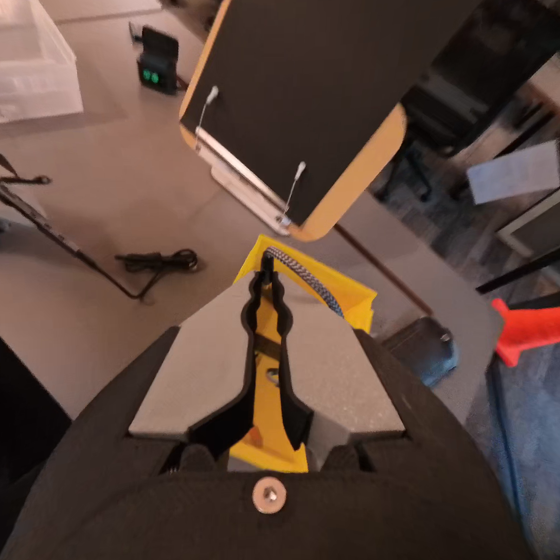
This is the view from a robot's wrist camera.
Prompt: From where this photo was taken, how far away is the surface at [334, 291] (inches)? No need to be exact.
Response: 19 in

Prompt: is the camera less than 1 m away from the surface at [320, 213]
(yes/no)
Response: yes

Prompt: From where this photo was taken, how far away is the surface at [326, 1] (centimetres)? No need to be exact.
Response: 41 cm

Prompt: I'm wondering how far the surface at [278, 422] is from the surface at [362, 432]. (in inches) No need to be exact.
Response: 16 in

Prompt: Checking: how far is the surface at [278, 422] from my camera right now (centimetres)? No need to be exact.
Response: 42 cm

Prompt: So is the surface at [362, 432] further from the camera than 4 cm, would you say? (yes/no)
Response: yes

